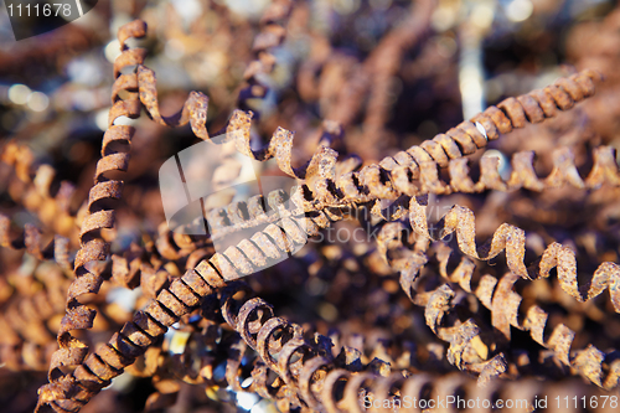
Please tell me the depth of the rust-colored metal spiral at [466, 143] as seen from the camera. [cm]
10.8

